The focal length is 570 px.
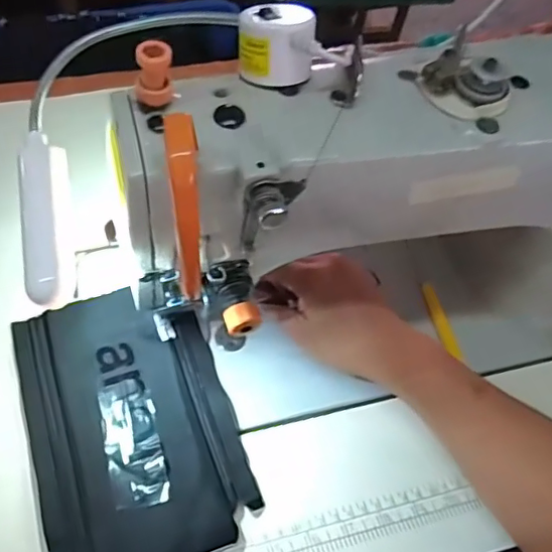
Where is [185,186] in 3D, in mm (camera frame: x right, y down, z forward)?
(-38, -38, 233)

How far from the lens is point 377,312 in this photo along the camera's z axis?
1.367 feet

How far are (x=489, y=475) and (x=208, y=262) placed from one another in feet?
0.785

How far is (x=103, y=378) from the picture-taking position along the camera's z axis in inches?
16.25

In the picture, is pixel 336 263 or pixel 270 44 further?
pixel 336 263

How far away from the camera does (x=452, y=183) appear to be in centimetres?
31.8

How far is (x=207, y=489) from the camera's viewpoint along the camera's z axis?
38.6 cm

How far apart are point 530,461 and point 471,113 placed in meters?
0.226

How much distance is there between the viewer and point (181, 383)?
42.6cm

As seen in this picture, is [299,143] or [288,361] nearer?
[299,143]

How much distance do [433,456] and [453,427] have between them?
60 mm

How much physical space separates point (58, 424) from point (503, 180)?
324mm

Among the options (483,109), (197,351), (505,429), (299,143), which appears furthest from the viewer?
(197,351)

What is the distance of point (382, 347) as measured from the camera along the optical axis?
1.371ft

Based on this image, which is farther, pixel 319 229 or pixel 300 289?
pixel 300 289

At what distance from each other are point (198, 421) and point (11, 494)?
13.5 centimetres

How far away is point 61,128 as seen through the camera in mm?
422

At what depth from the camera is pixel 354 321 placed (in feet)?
1.367

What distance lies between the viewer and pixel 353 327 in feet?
1.371

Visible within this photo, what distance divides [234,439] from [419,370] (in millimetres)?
139

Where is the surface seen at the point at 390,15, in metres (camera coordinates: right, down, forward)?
(0.376, -0.869, 1.843)

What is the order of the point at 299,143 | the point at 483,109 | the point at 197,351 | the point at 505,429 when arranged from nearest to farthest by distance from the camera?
the point at 299,143
the point at 483,109
the point at 505,429
the point at 197,351

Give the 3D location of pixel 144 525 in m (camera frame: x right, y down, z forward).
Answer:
(-0.083, 0.152, 0.363)
